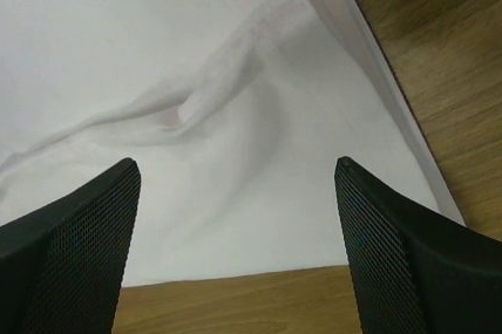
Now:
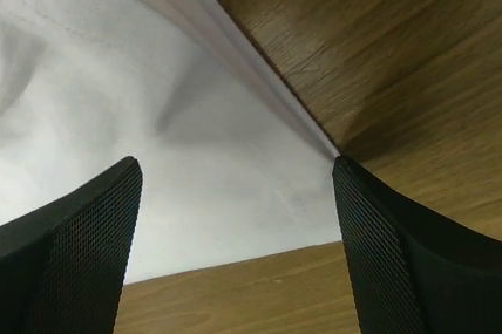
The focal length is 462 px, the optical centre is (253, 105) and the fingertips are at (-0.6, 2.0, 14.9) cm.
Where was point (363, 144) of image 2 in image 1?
[466, 181]
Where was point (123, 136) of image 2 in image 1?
[282, 144]
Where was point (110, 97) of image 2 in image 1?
[287, 114]
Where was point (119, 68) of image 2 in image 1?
[304, 93]
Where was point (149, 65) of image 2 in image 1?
[329, 94]
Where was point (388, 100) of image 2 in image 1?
[493, 151]
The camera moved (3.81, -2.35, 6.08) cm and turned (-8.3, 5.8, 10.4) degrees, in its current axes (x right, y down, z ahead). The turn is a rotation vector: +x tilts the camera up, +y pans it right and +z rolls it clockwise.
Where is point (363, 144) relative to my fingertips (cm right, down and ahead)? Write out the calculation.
In image 1: (466, 181)
Lens distortion: small
With the camera's turn undone = (466, 181) rotated by (8.3, -5.8, -10.4) degrees = (414, 78)
Shift in y = 78 - 144 = -66 px
Pixels from centre = 78 - 105 = -27 px
Depth = (focal length * move down - pixels from centre * move ahead) / shift = (462 * (-2.35) - (-27) * 6.08) / (-66) = (-1085.7 - (-164.16)) / (-66) = -921.54 / (-66) = 14.0 cm
Right of the camera = (x - centre x) * depth / focal length = (363 - 253) * 14.0 / 462 = 3.3 cm
Down from the camera = (y - centre y) * depth / focal length = (144 - 105) * 14.0 / 462 = 1.2 cm
Offset = (right, down, depth) - fingertips = (3.3, 1.2, 14.0) - (-0.6, 2.0, 14.9) = (3.9, -0.8, -0.9) cm
Between the fingers? maybe
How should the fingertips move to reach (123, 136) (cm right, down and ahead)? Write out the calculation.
In image 1: (282, 144)
Lens distortion: small
With the camera's turn undone = (282, 144) rotated by (8.3, -5.8, -10.4) degrees = (236, 76)
Shift in x = 236 - 123 = 113 px
Pixels from centre = 236 - 253 = -17 px
Depth = (focal length * move right - pixels from centre * move ahead) / shift = (462 * 3.81 - (-17) * 6.08) / 113 = (1760.22 - (-103.36)) / 113 = 1863.58 / 113 = 16.5 cm
Right of the camera = (x - centre x) * depth / focal length = (123 - 253) * 16.5 / 462 = -4.6 cm
Down from the camera = (y - centre y) * depth / focal length = (136 - 105) * 16.5 / 462 = 1.1 cm
Offset = (right, down, depth) - fingertips = (-4.6, 1.1, 16.5) - (-0.6, 2.0, 14.9) = (-4.0, -0.9, 1.6) cm
Between the fingers? no
